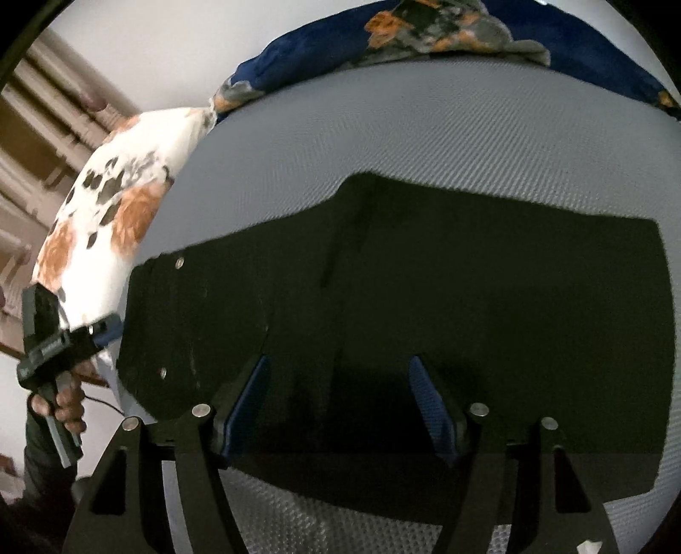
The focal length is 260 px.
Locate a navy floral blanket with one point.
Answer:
[425, 38]

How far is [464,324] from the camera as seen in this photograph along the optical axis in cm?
14.2

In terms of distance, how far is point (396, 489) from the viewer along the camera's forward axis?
115 mm

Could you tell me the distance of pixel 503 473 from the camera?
0.04m

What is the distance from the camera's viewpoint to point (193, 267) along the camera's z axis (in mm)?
228

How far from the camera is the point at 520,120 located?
7.03 inches

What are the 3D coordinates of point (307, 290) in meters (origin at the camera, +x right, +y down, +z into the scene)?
(-0.022, 0.001, 0.191)

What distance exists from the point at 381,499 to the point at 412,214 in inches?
7.36

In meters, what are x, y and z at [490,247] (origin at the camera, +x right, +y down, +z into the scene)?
(0.099, -0.027, 0.150)

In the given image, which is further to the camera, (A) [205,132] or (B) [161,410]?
(A) [205,132]

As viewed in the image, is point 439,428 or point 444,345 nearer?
point 439,428

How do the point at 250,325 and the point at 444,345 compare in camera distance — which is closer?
the point at 444,345

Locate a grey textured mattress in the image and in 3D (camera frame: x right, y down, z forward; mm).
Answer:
[425, 136], at (84, -148, 214)

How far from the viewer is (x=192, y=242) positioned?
30.4 centimetres

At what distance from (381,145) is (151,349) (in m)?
0.31

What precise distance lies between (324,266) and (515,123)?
0.24 metres

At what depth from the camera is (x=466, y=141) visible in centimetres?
19.5

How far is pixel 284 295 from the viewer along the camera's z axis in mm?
197

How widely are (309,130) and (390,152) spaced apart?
0.13 metres
